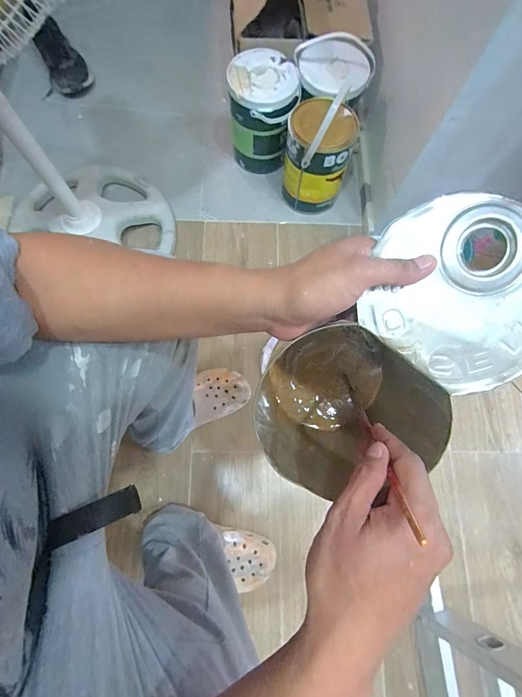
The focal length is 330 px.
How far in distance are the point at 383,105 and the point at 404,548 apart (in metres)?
1.08

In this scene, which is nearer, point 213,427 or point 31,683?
point 31,683

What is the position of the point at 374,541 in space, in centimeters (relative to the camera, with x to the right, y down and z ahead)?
(7.1, 12.2, 20.9)

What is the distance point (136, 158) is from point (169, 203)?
0.21 metres

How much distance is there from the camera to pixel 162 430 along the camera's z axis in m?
0.67

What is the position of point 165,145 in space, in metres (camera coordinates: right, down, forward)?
(-0.291, -0.617, 1.011)

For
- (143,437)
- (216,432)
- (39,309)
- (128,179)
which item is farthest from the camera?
(128,179)

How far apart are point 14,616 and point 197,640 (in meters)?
0.19

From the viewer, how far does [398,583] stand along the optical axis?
20.6 centimetres

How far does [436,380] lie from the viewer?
27.7cm

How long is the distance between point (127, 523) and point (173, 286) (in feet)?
2.13

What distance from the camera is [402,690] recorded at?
675mm

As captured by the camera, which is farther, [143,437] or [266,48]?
[266,48]

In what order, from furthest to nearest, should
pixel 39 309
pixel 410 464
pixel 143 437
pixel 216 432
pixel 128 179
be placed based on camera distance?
pixel 128 179 → pixel 216 432 → pixel 143 437 → pixel 39 309 → pixel 410 464

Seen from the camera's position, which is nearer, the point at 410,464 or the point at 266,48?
the point at 410,464

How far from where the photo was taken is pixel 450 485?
2.546ft

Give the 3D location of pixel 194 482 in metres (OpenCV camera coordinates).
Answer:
(-0.150, 0.303, 0.751)

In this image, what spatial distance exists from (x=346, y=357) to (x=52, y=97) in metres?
1.23

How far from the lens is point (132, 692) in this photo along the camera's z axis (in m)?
0.28

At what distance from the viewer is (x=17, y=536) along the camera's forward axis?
266 mm

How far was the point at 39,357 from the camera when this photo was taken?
34.3 cm
